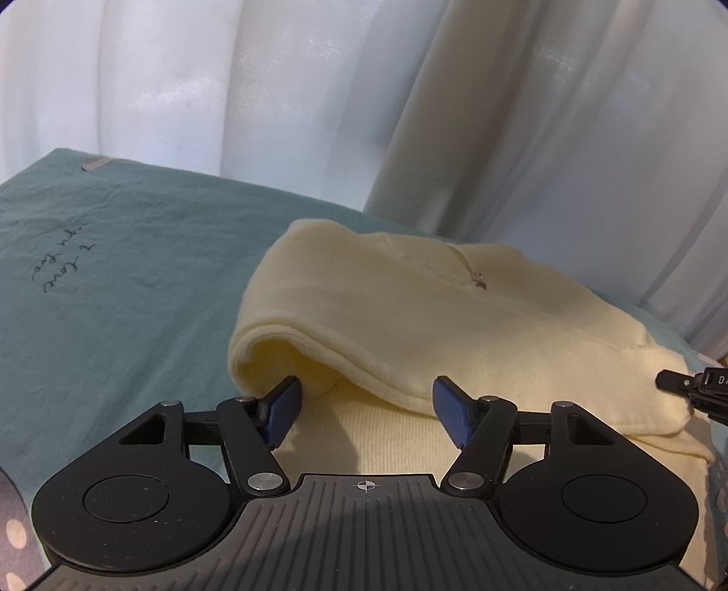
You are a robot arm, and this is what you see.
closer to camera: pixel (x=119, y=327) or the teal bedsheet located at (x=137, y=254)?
Pixel (x=119, y=327)
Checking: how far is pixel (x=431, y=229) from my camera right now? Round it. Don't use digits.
Thirty-eight centimetres
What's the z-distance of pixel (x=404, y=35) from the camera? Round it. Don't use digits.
Twenty-three centimetres
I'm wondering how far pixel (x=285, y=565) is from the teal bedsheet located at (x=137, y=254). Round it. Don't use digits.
Twenty-three centimetres
